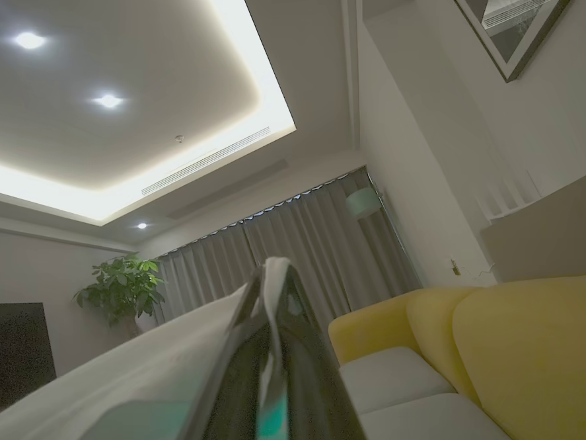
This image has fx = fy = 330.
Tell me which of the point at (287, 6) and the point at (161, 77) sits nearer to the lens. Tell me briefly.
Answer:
Closer: the point at (287, 6)
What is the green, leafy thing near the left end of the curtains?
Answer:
A houseplant.
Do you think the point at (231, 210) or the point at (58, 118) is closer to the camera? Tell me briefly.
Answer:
The point at (58, 118), I think.
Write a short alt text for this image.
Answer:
A tilted, low view from a gripper holding white fabric in a living room with a sofa, curtains and a lit ceiling.
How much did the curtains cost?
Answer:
Can't tell from the photo.
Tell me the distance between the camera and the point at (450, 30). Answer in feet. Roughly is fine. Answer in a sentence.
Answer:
I'd estimate 5ft.
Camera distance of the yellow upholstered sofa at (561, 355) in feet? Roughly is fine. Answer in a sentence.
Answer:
That's 2ft.
